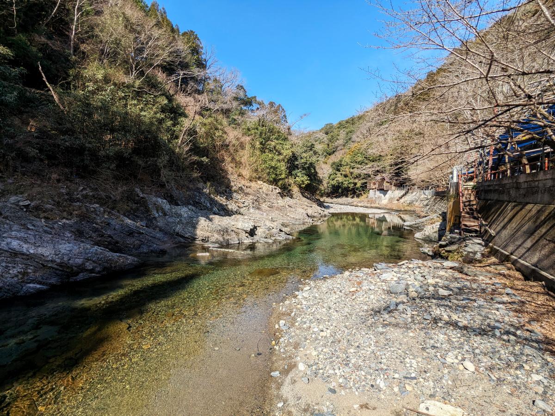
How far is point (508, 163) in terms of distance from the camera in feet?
29.6

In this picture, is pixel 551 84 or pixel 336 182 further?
pixel 336 182

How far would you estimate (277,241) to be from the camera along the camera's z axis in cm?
1479

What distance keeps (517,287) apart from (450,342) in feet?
11.5

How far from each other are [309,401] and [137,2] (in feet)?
111

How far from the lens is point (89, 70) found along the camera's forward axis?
13625 millimetres

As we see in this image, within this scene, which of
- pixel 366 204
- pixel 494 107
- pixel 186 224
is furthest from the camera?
pixel 366 204

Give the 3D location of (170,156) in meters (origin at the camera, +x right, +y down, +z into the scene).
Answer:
(-7.58, -3.70, 16.25)

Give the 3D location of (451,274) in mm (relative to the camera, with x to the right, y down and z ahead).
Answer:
(5494, 2114, 7234)

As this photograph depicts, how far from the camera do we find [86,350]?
4.42 m

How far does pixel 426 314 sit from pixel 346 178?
145 ft

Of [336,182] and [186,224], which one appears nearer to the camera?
[186,224]

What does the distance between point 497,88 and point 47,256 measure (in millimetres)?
13941

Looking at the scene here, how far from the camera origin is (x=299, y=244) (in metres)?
14.2

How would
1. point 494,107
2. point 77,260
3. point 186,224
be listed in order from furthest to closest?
1. point 186,224
2. point 77,260
3. point 494,107

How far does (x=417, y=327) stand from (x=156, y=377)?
4932 mm

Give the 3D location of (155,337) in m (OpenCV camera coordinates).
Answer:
(-2.62, 2.77, 4.90)

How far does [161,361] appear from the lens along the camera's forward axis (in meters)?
4.21

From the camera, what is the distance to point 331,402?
3174 mm

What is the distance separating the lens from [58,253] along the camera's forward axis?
285 inches

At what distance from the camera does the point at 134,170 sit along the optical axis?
541 inches

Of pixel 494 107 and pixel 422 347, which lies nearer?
pixel 494 107

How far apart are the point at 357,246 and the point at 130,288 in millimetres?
11626
